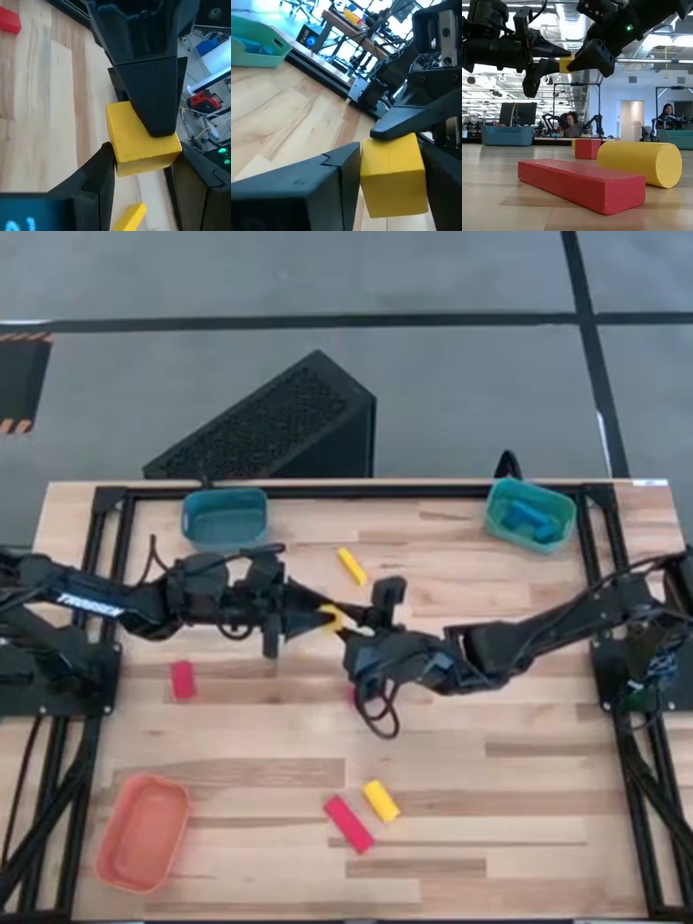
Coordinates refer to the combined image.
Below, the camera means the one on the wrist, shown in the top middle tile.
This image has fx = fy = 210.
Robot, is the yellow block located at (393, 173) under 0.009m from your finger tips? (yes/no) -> No.
